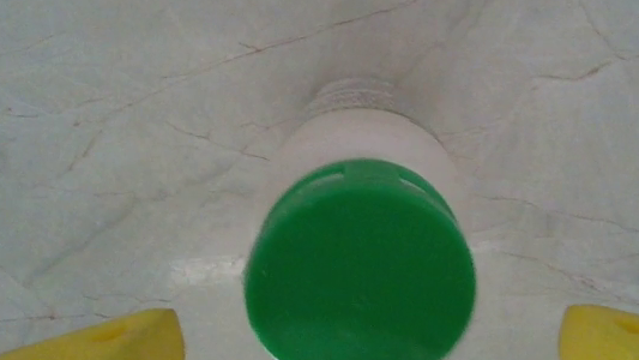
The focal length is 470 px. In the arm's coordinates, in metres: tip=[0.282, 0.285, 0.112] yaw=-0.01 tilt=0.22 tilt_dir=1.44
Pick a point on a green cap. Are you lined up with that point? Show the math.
Green cap: pixel (361, 283)
Going straight down, the gripper lands at: (372, 331)
Gap right in the picture ~ -0.002 m
Gap up in the picture ~ 0.016 m
Picture right, in the arm's axes = (cos(yaw), sin(yaw)) = (cos(-0.01), sin(-0.01)) = (1.000, -0.010)
Picture up, in the arm's axes = (-sin(yaw), cos(yaw)) = (0.010, 1.000)
Move = gap right * picture right + gap up * picture up = -0.002 * (1.000, -0.010) + 0.016 * (0.010, 1.000) = (-0.002, 0.016) m
Goal = tip + move = (0.282, 0.285) + (-0.002, 0.016) = (0.280, 0.301) m
Length of the move = sqrt((-0.002)**2 + 0.016**2) = 0.016 m
Lined up (within 0.02 m)? 0.016 < 0.02, so yes
